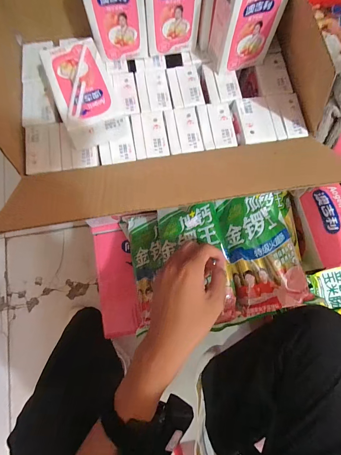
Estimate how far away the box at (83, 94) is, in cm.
29.6
